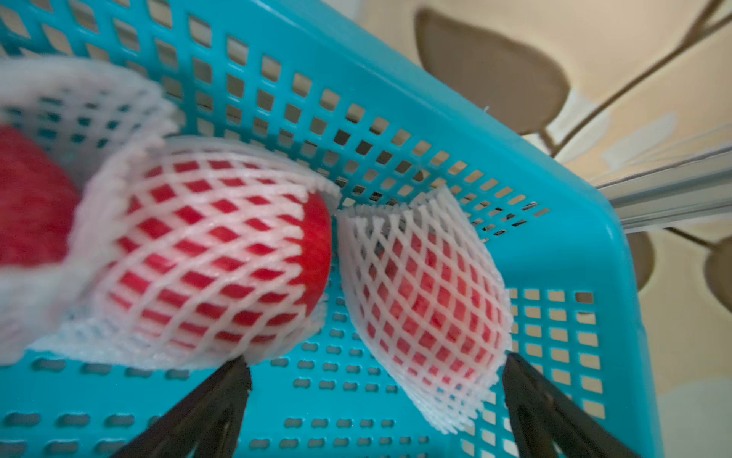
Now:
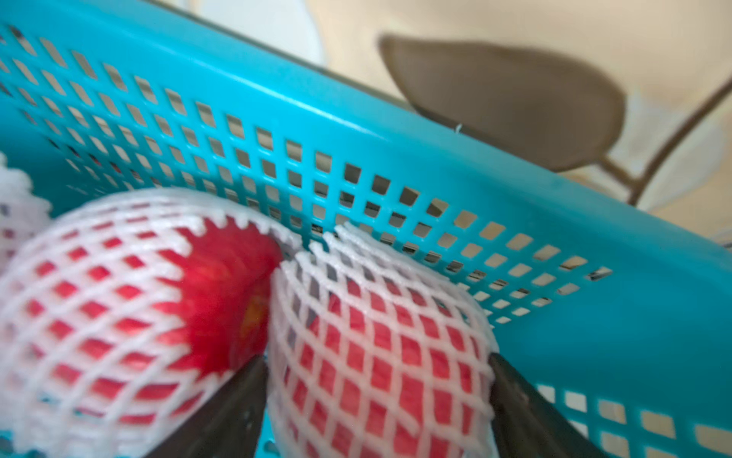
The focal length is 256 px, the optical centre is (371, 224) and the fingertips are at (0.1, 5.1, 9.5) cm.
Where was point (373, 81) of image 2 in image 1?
[401, 47]
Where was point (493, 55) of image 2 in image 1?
[502, 46]
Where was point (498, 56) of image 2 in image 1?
[505, 47]
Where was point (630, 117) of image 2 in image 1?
[567, 104]
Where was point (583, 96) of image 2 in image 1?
[546, 85]
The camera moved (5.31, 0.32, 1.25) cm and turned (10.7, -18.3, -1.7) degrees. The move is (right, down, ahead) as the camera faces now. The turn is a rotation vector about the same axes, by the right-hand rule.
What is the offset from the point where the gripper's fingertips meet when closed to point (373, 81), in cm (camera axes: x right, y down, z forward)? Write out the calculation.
Match in image 1: (401, 47)
Lens distortion: small
Corrected for the turn = (401, 47) rotated by (-10.7, 18.3, 1.7) degrees = (487, 100)
Parallax in x = 487 - 373 = 114 px
Pixels from centre = 487 - 371 = 116 px
Depth = (focal length * move right - pixels from centre * move ahead) / parallax = (256 * 5.31 - 116 * 1.25) / 114 = (1359.36 - 145) / 114 = 1214.36 / 114 = 10.7 cm
Right of the camera ≈ 0.1 cm
Down from the camera ≈ -5.6 cm
From the fingertips = (right, down, depth) - fingertips = (0.1, -5.6, 10.7) - (0.1, 5.1, 9.5) = (0.0, -10.7, 1.2) cm
If I closed now, would that point be between the fingertips? no
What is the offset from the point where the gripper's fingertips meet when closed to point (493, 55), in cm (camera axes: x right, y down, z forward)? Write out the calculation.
Match in image 1: (502, 46)
Lens distortion: small
Corrected for the turn = (502, 46) rotated by (-10.7, 18.3, 1.7) degrees = (610, 82)
Parallax in x = 610 - 493 = 117 px
Pixels from centre = 610 - 371 = 239 px
Depth = (focal length * move right - pixels from centre * move ahead) / parallax = (256 * 5.31 - 239 * 1.25) / 117 = (1359.36 - 298.75) / 117 = 1060.61 / 117 = 9.1 cm
Right of the camera ≈ 4.3 cm
Down from the camera ≈ -5.6 cm
From the fingertips = (right, down, depth) - fingertips = (4.3, -5.6, 9.1) - (0.1, 5.1, 9.5) = (4.2, -10.7, -0.4) cm
If I closed now, would that point be between the fingertips? no
